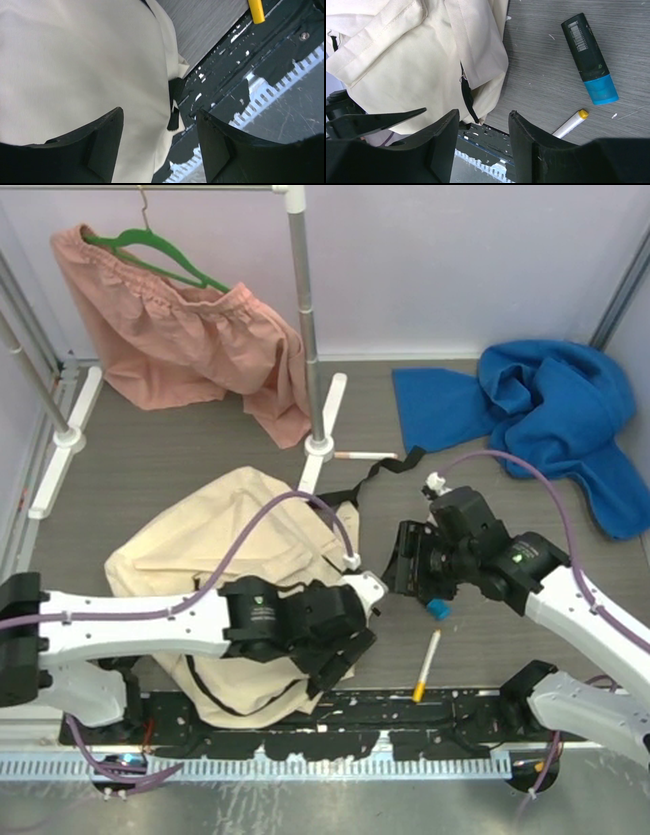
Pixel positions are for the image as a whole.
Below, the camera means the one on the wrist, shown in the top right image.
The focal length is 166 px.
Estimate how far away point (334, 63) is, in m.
0.249
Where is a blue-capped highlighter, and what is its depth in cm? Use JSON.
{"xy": [587, 57], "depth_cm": 18.0}
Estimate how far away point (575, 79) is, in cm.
20.9
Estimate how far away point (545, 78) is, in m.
0.228
